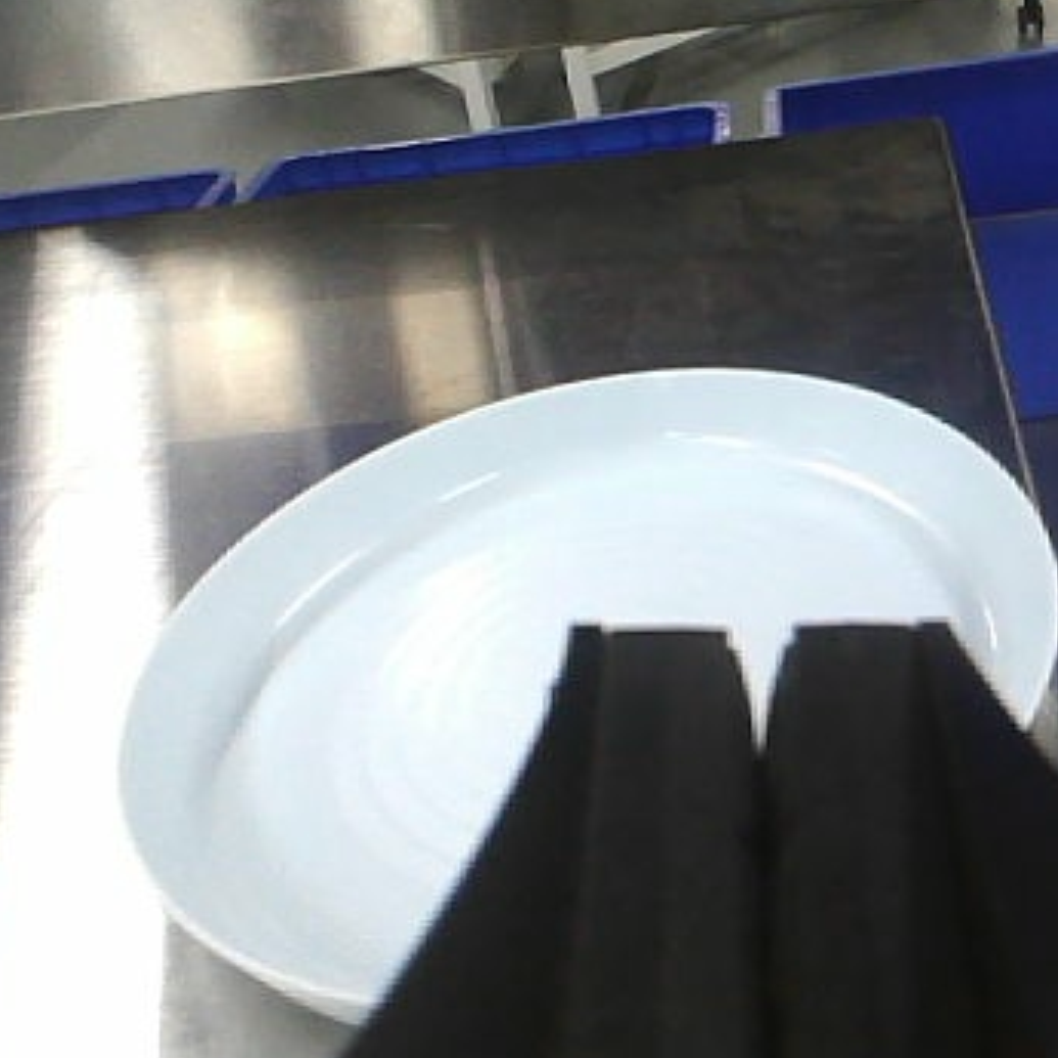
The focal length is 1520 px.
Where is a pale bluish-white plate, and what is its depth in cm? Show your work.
Location: (338, 706)
Opposite edges: (133, 838), (987, 458)
Apparent span = √((987 − 133)² + (838 − 458)²) = 935 px
True span ≈ 18.5 cm
Distance = focal length × true span / apparent span = 1520 × 18.5 / 935 = 30.1 cm
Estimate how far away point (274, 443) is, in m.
0.431
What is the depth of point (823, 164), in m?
0.550
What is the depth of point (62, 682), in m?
0.346
